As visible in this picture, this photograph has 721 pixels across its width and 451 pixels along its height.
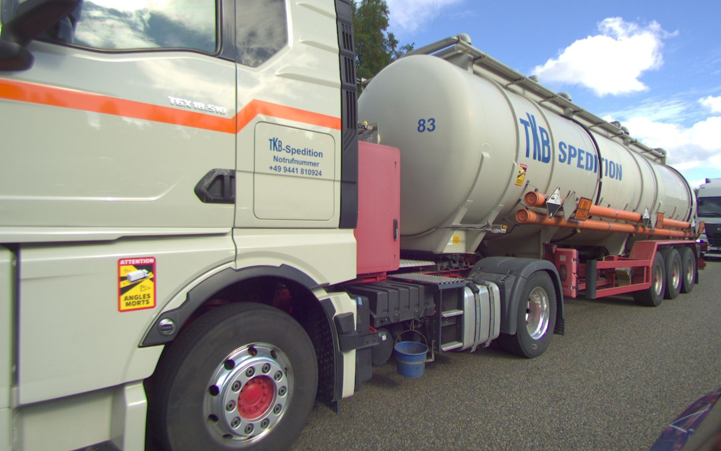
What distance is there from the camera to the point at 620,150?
7289 millimetres

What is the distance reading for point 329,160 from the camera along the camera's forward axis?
2.80 metres

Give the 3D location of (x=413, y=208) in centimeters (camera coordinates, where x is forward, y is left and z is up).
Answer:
(461, -60, 19)

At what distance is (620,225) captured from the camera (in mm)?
6757

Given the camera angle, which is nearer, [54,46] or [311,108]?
[54,46]

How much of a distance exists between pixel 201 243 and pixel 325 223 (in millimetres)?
849

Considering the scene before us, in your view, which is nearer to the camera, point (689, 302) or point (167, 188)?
point (167, 188)

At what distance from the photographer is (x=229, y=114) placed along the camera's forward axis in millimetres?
2310

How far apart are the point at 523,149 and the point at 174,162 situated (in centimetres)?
396

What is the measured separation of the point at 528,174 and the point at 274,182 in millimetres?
3600

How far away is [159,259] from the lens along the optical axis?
204cm

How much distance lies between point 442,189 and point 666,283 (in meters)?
6.62

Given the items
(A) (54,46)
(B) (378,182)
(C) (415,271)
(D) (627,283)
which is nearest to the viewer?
(A) (54,46)

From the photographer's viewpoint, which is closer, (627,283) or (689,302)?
(627,283)

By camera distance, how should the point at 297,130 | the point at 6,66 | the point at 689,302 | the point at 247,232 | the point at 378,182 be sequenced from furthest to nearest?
the point at 689,302
the point at 378,182
the point at 297,130
the point at 247,232
the point at 6,66

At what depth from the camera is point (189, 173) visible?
2167mm

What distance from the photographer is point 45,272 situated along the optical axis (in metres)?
1.78

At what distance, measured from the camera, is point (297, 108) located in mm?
2608

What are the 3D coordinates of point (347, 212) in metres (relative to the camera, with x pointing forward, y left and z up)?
(2.90, 0.09, 0.09)

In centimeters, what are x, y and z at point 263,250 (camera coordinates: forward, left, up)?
(244, 58, -14)

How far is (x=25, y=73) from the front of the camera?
1735mm

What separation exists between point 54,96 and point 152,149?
1.45 feet

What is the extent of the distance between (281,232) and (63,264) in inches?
44.4
